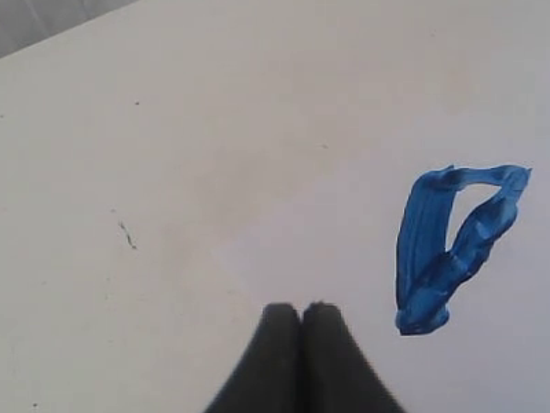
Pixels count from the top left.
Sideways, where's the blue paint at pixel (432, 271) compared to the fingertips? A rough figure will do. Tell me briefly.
From here, 8 centimeters right.

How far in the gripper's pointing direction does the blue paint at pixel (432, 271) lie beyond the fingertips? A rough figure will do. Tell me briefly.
Roughly 25 centimeters ahead of the tips.

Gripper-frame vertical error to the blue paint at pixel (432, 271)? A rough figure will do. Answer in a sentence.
It's 12 centimeters down in the gripper's frame.

